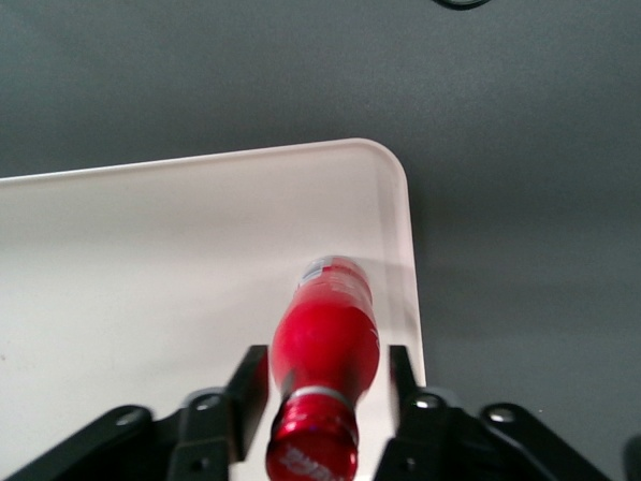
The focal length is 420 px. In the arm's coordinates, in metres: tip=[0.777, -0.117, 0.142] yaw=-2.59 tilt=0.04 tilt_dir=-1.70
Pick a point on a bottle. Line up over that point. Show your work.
Bottle: pixel (325, 344)
Going straight down, the gripper lands at: (322, 365)
Offset right in the picture ≈ 0.001 m
Offset up in the picture ≈ 0.008 m
Picture right, in the arm's axes = (cos(yaw), sin(yaw)) = (cos(-2.59), sin(-2.59)) = (-0.852, -0.524)
Picture up, in the arm's axes = (-sin(yaw), cos(yaw)) = (0.524, -0.852)
Move = offset right * picture right + offset up * picture up = 0.001 * (-0.852, -0.524) + 0.008 * (0.524, -0.852) = (0.003, -0.007) m
New position = tip + move = (0.777, -0.117) + (0.003, -0.007) = (0.780, -0.124) m
Distance to move = sqrt(0.003^2 + (-0.007)^2) = 0.008 m
Lined up to begin with (within 0.02 m)? 0.008 < 0.02, so yes
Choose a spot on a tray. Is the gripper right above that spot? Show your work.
Tray: pixel (144, 272)
Going straight down, the gripper lands at: (322, 365)
Offset right in the picture ≈ -0.131 m
Offset up in the picture ≈ 0.008 m
Picture right, in the arm's axes = (cos(yaw), sin(yaw)) = (cos(-2.59), sin(-2.59)) = (-0.852, -0.524)
Picture up, in the arm's axes = (-sin(yaw), cos(yaw)) = (0.524, -0.852)
Move = offset right * picture right + offset up * picture up = -0.131 * (-0.852, -0.524) + 0.008 * (0.524, -0.852) = (0.116, 0.062) m
New position = tip + move = (0.777, -0.117) + (0.116, 0.062) = (0.893, -0.055) m
Distance to move = sqrt(0.116^2 + 0.062^2) = 0.132 m
Lined up (within 0.02 m)? 0.132 >= 0.02, so no
